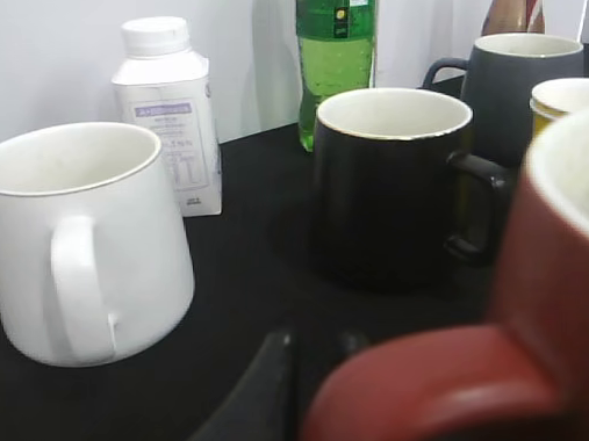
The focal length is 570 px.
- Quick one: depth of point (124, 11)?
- 0.414m.
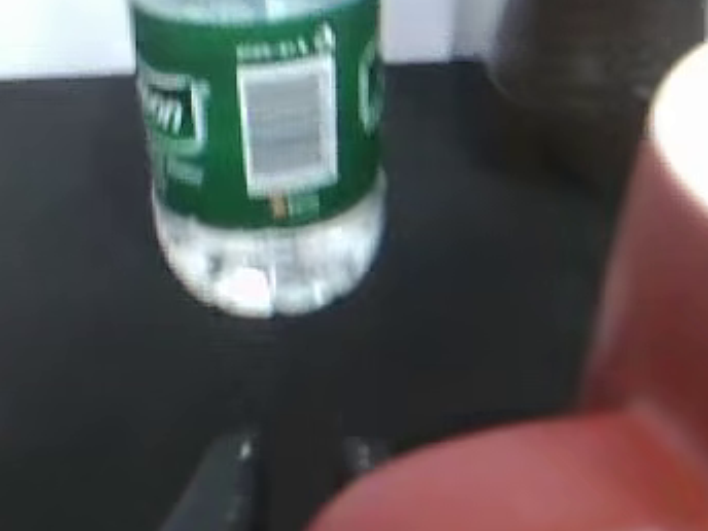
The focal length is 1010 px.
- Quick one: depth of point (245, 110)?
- 0.214m.
